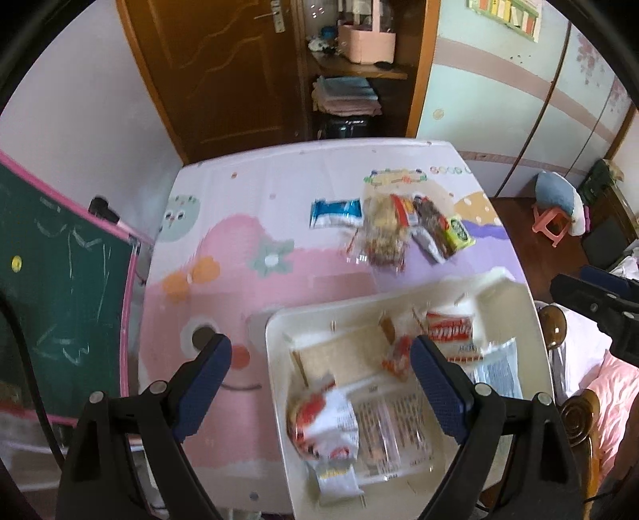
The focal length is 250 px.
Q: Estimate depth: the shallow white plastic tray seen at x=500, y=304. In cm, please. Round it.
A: 27
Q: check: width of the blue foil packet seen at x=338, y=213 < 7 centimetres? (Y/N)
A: Y
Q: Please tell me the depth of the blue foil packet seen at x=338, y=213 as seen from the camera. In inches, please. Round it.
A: 14
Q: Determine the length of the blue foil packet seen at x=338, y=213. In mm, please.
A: 80
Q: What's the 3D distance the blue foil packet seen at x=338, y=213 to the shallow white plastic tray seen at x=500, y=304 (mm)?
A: 275
